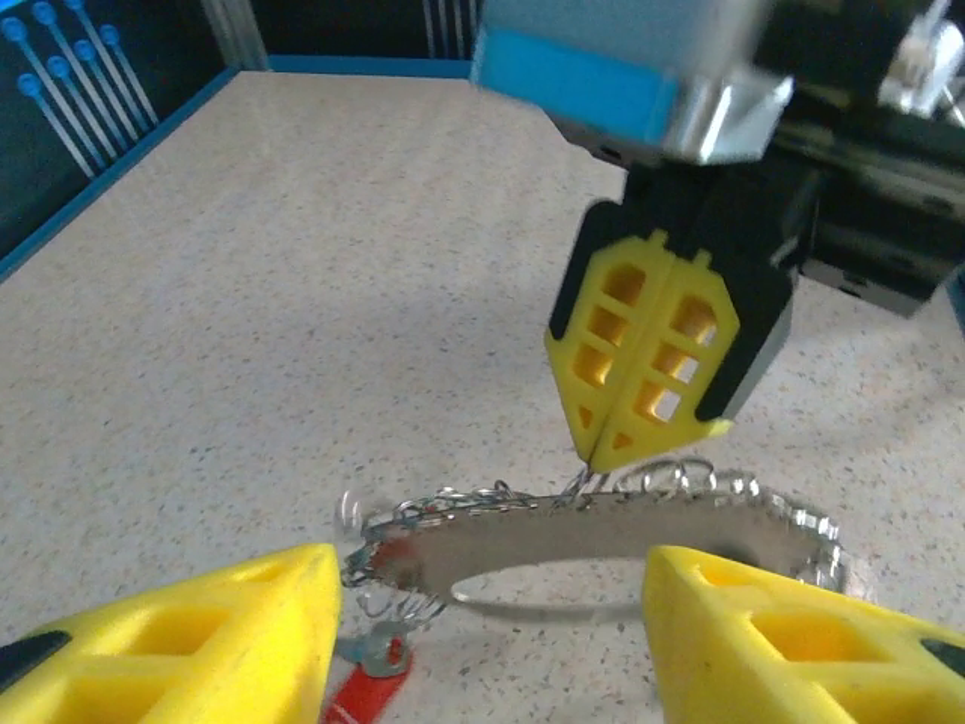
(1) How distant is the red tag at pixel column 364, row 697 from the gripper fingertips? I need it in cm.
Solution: 20.8
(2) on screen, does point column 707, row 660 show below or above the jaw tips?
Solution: below
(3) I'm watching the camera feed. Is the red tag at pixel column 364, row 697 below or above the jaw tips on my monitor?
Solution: below
